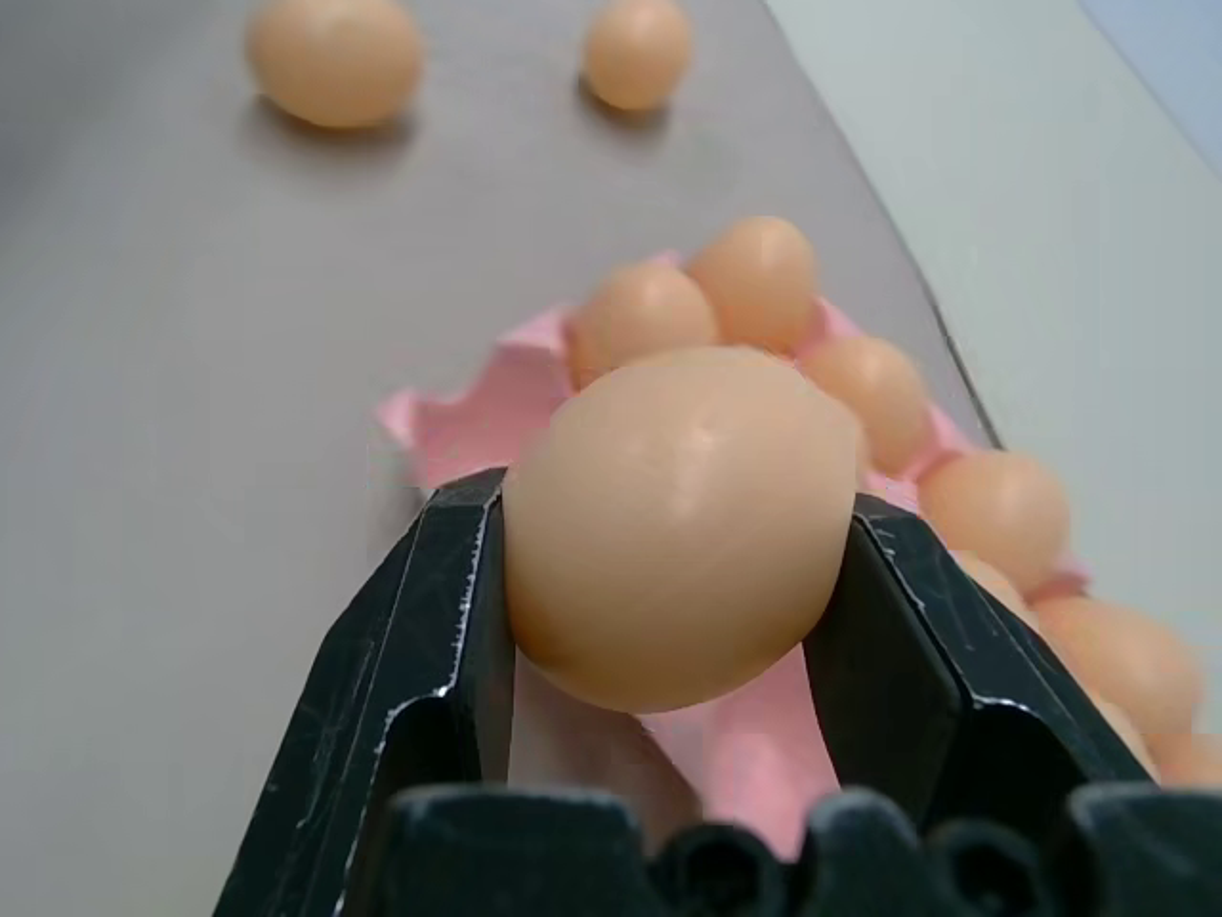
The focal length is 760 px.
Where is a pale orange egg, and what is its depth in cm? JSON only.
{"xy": [667, 447], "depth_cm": 7.9}
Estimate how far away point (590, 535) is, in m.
0.078
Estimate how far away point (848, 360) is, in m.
0.204
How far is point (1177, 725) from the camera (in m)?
0.193
